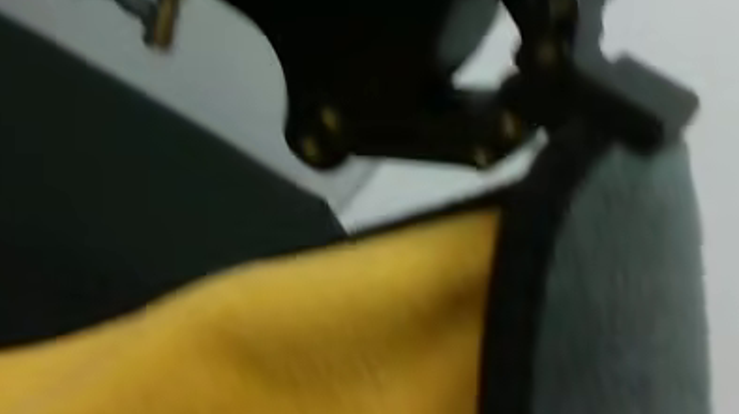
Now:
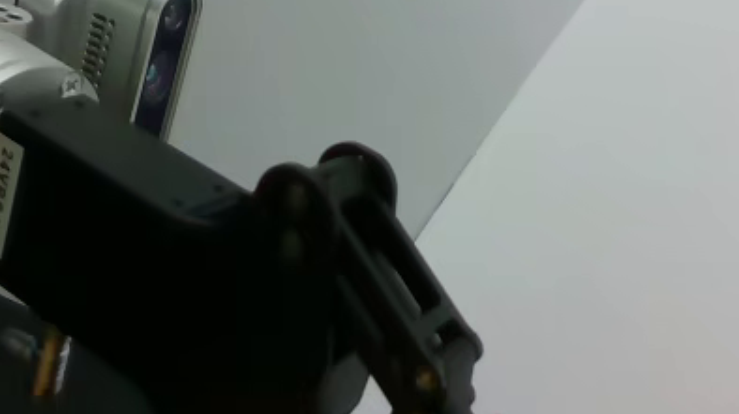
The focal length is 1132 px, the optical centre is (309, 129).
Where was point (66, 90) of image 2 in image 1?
out of view
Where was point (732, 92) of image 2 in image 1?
out of view
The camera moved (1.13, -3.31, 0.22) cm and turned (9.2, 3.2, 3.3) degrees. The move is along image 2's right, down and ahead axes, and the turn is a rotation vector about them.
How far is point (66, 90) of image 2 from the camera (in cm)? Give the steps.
Same point in image 1: out of view, so can't triangulate
Estimated depth: about 25.5 cm
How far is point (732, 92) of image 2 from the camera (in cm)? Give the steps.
Same point in image 1: out of view, so can't triangulate
Estimated depth: about 67.3 cm
